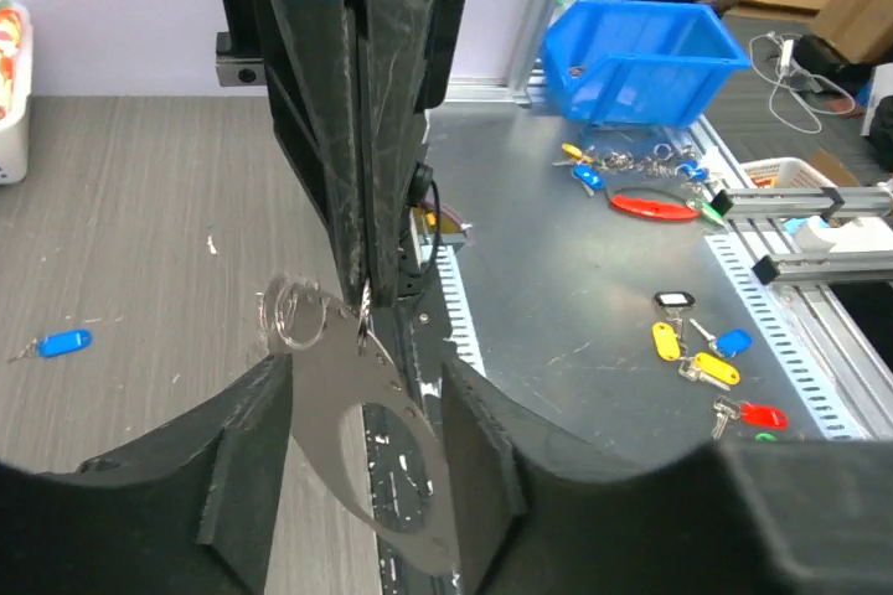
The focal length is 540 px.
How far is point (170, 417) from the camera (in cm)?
49.4
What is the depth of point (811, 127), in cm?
237.1
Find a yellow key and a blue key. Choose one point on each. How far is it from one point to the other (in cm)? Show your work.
Yellow key: at (715, 366), depth ≈ 56.9 cm
Blue key: at (68, 341), depth ≈ 52.6 cm
Difference in the image plane ≈ 66.7 cm
Depth difference = 56.9 − 52.6 = 4.3 cm
Distance = √(difference in the image plane² + depth difference²) = √(66.7² + 4.3²) = 66.8 cm
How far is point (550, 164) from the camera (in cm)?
74.6
